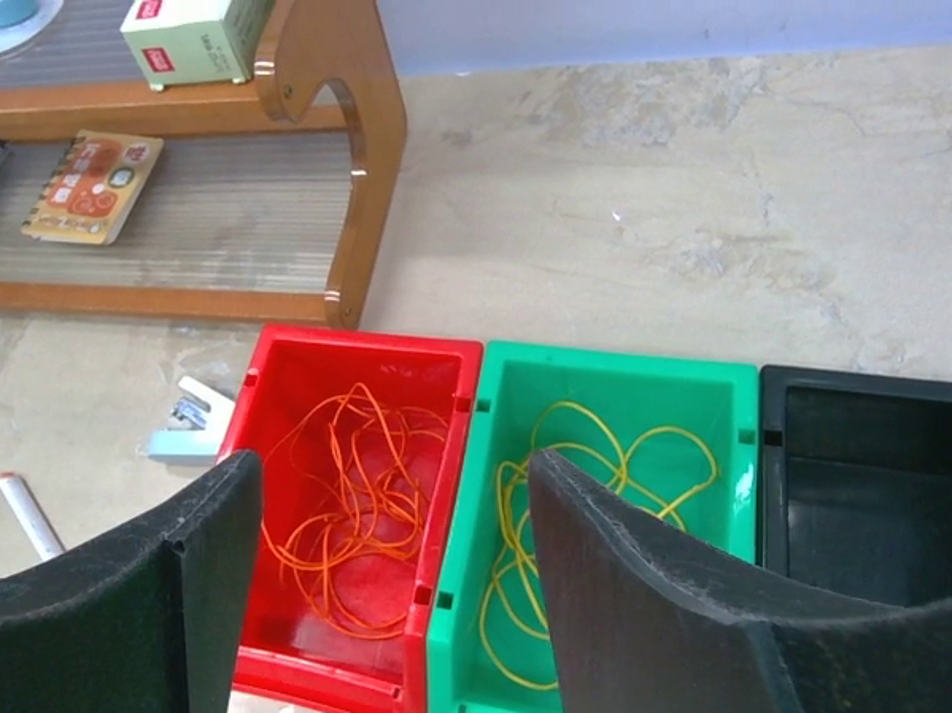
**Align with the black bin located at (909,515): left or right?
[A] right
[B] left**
[A] right

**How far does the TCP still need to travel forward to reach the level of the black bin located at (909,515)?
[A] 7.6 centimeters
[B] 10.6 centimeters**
[A] 7.6 centimeters

